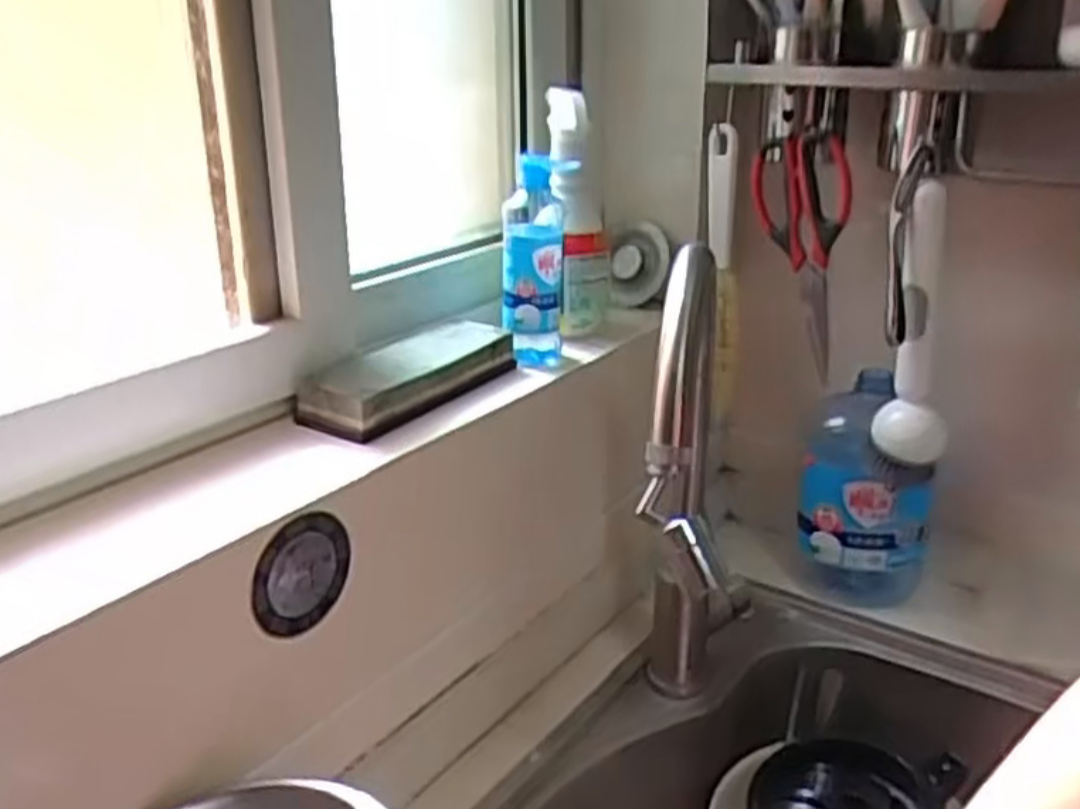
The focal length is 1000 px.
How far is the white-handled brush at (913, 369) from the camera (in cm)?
81.6
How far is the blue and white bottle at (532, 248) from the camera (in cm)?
82.3
